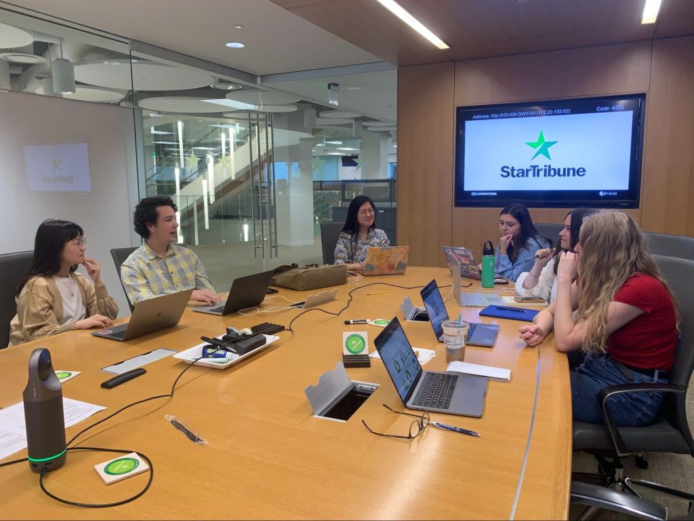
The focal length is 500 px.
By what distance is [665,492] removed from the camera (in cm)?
208

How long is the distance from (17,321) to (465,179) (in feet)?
12.8

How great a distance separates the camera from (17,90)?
13.9ft

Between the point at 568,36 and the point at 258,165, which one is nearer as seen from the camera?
the point at 568,36

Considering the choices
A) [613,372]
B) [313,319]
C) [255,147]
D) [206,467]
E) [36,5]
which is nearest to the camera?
[206,467]

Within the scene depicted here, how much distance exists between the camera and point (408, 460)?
1181 millimetres

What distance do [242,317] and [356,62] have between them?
13.3 feet

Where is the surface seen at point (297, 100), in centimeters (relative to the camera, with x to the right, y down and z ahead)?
(-68, -218, 688)

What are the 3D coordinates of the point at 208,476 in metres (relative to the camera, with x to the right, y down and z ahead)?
(-0.31, 0.48, 1.12)

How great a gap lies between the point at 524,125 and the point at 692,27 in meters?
1.38

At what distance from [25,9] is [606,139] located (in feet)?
16.1

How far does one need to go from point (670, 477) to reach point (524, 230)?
5.57 feet

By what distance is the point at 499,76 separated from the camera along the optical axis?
464 cm

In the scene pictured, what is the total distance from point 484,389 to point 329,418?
502 millimetres

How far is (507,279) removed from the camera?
340cm

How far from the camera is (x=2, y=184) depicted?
4.21 meters

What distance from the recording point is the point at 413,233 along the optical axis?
17.3 feet

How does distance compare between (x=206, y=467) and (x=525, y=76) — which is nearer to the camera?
(x=206, y=467)

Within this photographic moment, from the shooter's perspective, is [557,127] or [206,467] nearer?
[206,467]

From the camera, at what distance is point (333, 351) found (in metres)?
1.96

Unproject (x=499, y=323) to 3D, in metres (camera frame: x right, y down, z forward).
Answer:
(0.71, 0.29, 2.36)

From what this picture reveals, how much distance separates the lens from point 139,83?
513cm

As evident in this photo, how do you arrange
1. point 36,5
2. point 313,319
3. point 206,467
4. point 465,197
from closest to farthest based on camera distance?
1. point 206,467
2. point 313,319
3. point 36,5
4. point 465,197
